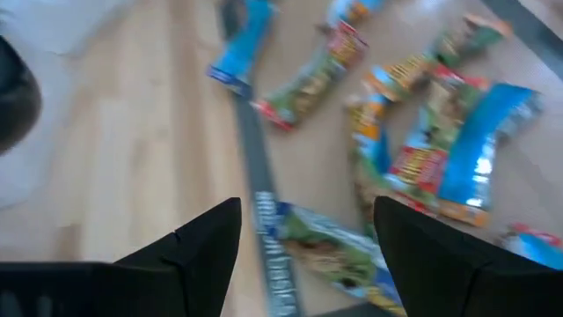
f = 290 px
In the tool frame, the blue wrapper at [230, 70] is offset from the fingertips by seven centimetres left, four centimetres up and twenty centimetres forward.
